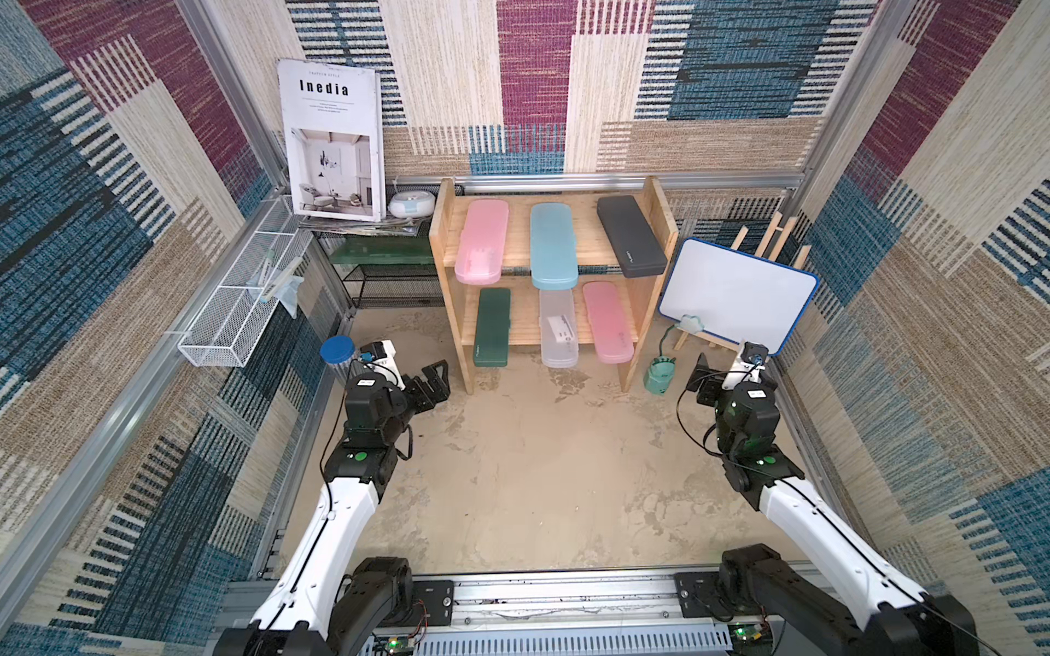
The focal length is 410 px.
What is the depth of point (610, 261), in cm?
71.0
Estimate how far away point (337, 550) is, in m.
0.470
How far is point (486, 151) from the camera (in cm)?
91.7
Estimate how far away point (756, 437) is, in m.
0.608
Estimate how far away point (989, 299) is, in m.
0.597
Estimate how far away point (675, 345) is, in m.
1.113
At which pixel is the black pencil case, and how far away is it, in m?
(638, 252), 0.668 m
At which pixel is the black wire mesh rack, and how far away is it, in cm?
(368, 286), 120.0 cm
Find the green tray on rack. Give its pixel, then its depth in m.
(354, 249), 1.015 m
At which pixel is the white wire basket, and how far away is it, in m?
(226, 331), 0.719 m
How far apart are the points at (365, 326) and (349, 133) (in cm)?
56.1
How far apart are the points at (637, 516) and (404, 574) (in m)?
0.462
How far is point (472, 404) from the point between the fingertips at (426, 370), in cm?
24.0
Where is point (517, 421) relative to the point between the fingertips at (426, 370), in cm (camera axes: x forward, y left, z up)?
18.6, -17.1, -13.6
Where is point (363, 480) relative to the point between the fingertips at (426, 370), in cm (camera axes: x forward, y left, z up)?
-26.4, 1.6, -12.5
